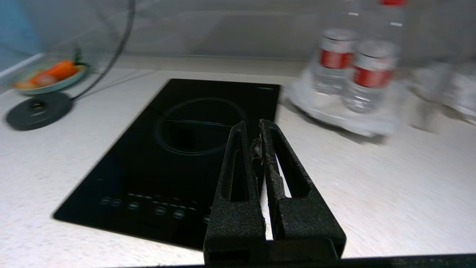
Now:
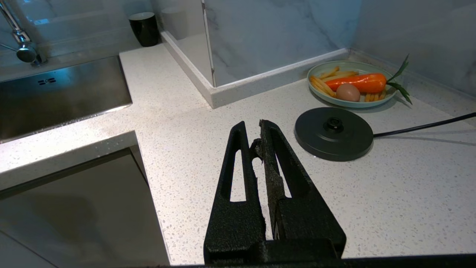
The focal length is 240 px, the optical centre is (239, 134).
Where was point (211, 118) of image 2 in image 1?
[97, 119]
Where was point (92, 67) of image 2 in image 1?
out of view
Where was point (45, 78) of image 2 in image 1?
out of view
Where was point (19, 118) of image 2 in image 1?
out of view
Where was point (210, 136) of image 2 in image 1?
[94, 134]
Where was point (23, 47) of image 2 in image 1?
out of view
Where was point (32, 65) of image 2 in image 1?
out of view
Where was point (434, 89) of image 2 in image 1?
[281, 65]
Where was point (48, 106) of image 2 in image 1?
out of view
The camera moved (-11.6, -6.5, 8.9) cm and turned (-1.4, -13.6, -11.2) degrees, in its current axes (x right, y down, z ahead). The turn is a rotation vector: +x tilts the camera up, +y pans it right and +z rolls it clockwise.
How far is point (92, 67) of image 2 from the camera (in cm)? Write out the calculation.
In image 1: out of view, so can't triangulate
Depth ≈ 80.9 cm
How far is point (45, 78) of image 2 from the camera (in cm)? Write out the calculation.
In image 1: out of view, so can't triangulate
Depth ≈ 76.8 cm
